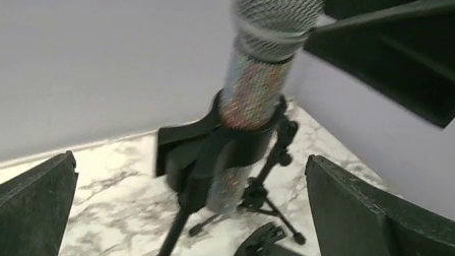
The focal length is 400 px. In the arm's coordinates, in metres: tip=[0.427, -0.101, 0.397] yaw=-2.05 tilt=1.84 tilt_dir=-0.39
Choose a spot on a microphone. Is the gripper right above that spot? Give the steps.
Microphone: at (265, 61)
Spot straight below the gripper: below the image
Gap right in the image: about 0.039 m
Gap up in the image: about 0.094 m
Image right, in the arm's axes = (cos(yaw), sin(yaw)) = (cos(-2.05), sin(-2.05)) = (-0.461, -0.887)
Image up, in the arm's axes = (-sin(yaw), cos(yaw)) = (0.887, -0.461)
Move = gap right * image right + gap up * image up = 0.039 * (-0.461, -0.887) + 0.094 * (0.887, -0.461) = (0.065, -0.078) m
Goal = tip + move = (0.427, -0.101) + (0.065, -0.078) = (0.492, -0.179) m
Length of the move = sqrt(0.065^2 + (-0.078)^2) = 0.102 m
Lined up (within 0.02 m)? 0.102 >= 0.02, so no
